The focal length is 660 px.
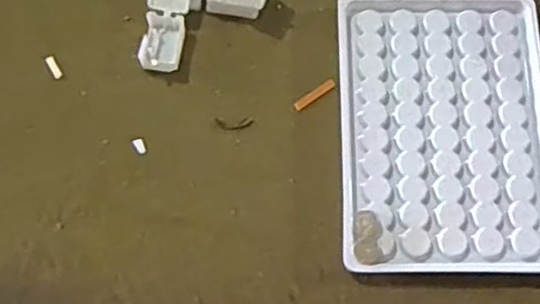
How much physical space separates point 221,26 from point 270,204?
9.1 cm

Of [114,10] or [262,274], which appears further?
[114,10]

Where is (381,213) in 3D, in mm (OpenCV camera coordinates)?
(49, 27, 291)

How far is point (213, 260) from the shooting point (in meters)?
0.295

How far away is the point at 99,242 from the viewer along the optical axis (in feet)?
0.978

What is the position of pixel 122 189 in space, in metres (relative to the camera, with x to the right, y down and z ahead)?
(-0.067, 0.017, 0.304)

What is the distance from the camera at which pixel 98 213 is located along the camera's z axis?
0.302m

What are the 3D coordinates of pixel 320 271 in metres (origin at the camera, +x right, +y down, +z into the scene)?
(0.022, 0.052, 0.294)

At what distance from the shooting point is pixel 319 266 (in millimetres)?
295

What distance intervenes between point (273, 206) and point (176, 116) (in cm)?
6.3

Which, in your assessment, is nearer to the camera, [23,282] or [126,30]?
[23,282]

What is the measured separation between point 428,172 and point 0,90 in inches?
8.05

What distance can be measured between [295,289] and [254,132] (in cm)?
7.4

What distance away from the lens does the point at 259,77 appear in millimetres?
317

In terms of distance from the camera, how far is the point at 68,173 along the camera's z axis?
12.06 inches

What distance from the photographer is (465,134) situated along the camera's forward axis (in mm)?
301

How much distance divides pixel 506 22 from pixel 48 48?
22.1 centimetres

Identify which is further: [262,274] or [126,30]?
[126,30]

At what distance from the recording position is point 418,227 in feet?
0.955

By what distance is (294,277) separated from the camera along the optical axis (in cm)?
29.3
